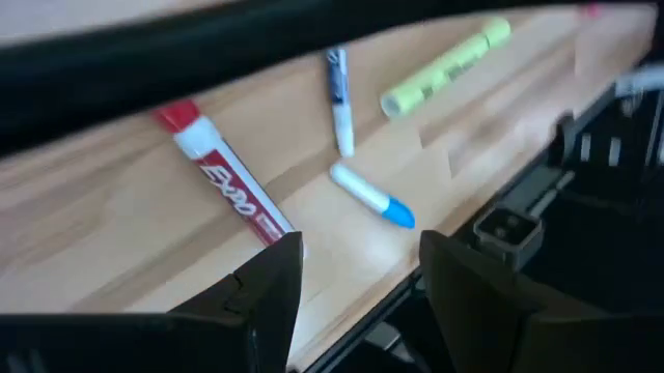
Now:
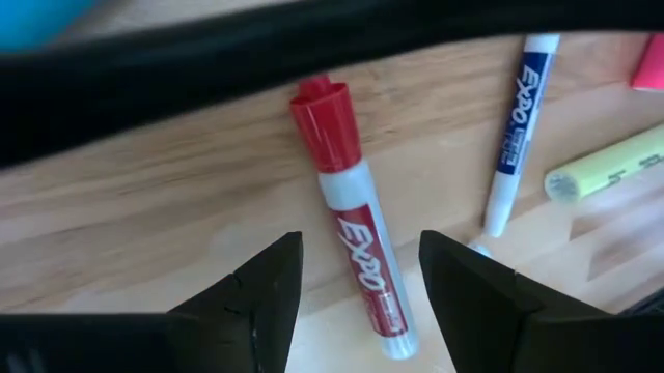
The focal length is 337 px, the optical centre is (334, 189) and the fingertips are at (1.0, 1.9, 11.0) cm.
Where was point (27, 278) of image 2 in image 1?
out of view
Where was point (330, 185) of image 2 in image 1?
[182, 142]
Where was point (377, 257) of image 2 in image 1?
[240, 188]
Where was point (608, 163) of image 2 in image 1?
[422, 80]
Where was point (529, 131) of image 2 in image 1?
[343, 67]
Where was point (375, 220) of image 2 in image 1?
[227, 159]
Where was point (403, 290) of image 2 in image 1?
[277, 211]
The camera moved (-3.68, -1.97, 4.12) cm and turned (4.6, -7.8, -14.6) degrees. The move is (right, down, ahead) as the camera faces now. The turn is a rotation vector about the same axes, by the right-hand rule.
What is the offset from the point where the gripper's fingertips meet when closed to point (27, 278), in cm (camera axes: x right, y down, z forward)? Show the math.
In image 1: out of view, so can't triangulate
Depth by eye ≈ 9.3 cm
Right of the camera = (x - centre x) × depth / focal length = (27 - 334) × 9.3 / 337 = -8.5 cm
Down from the camera = (y - centre y) × depth / focal length = (278 - 189) × 9.3 / 337 = 2.5 cm
From the fingertips = (right, down, depth) - fingertips = (-8.5, 2.5, 9.3) - (1.0, 1.9, 11.0) = (-9.5, 0.6, -1.7) cm
Between the fingers? no
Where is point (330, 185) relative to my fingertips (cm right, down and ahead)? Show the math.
In image 1: (182, 142)
Lens distortion: small
Without the rotation = (182, 142) rotated by (-4.6, 7.8, 14.6) degrees = (247, 142)
Parallax in x = 247 - 330 = -83 px
Pixels from centre = 247 - 334 = -87 px
Depth = (focal length × move right - pixels from centre × move ahead) / parallax = (337 × (-3.68) - (-87) × 4.12) / (-83) = (-1240.16 - (-358.44)) / (-83) = -881.72 / (-83) = 10.6 cm
Right of the camera = (x - centre x) × depth / focal length = (330 - 334) × 10.6 / 337 = -0.1 cm
Down from the camera = (y - centre y) × depth / focal length = (185 - 189) × 10.6 / 337 = -0.1 cm
From the fingertips = (right, down, depth) - fingertips = (-0.1, -0.1, 10.6) - (1.0, 1.9, 11.0) = (-1.1, -2.0, -0.4) cm
Between the fingers? no
